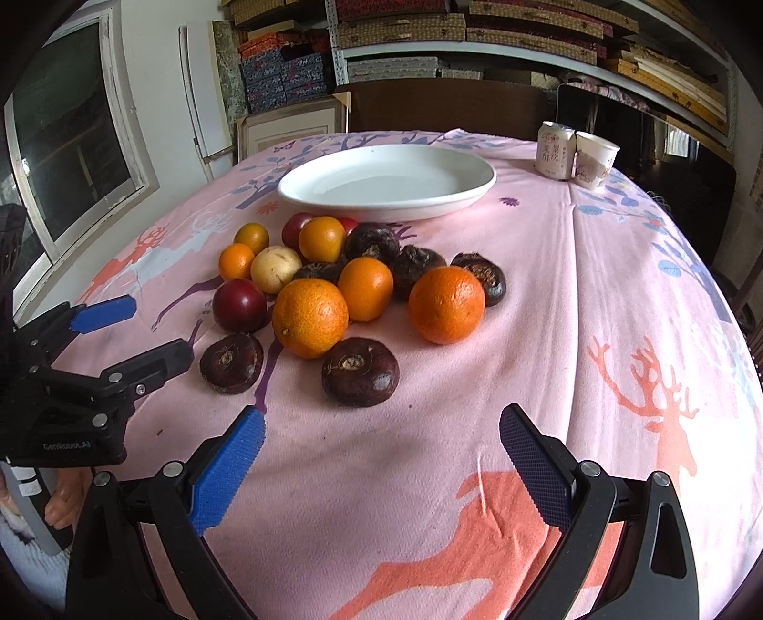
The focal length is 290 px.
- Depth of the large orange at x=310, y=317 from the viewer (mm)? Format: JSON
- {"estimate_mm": 152}
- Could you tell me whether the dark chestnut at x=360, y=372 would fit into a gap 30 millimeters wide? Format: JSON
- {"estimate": false}
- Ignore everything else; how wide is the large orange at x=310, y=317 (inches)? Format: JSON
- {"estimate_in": 1.8}
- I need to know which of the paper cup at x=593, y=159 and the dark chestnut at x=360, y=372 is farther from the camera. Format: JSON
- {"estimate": "paper cup"}
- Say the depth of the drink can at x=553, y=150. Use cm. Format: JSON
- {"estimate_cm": 33.3}
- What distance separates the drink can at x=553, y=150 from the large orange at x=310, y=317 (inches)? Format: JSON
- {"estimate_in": 17.1}
